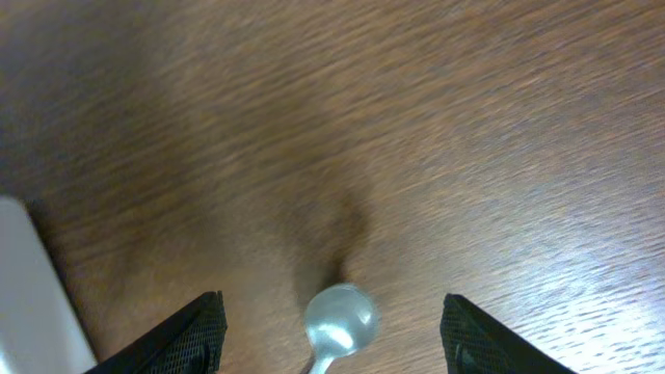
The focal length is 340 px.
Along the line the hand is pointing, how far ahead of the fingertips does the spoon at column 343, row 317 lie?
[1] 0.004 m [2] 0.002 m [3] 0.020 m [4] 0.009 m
3
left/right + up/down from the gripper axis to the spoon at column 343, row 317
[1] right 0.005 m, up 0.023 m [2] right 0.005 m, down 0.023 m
2
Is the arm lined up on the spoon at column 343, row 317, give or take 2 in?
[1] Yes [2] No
1
